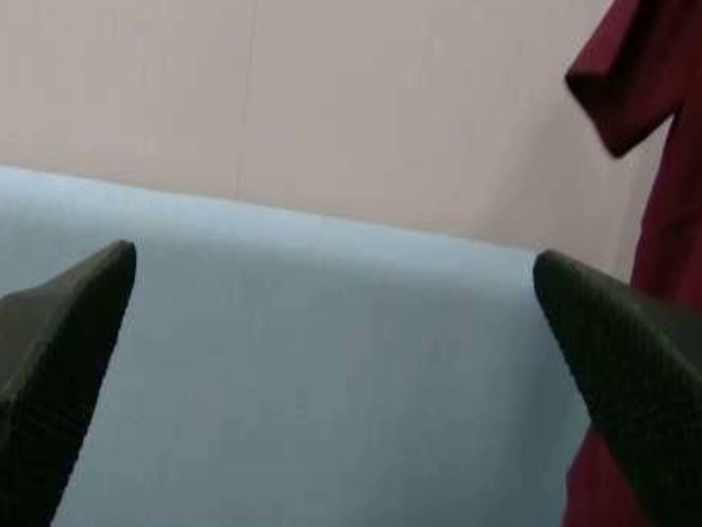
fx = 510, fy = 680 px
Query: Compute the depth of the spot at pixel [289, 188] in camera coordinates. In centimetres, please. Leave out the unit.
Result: 41.6
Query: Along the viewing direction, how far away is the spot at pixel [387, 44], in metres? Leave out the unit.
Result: 0.416
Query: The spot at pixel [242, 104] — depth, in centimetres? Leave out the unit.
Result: 39.5
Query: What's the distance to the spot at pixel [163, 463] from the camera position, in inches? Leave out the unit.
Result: 13.4
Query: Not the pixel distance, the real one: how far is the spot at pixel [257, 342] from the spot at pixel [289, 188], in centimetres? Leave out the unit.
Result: 11.6
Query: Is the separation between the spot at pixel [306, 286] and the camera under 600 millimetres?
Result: Yep.
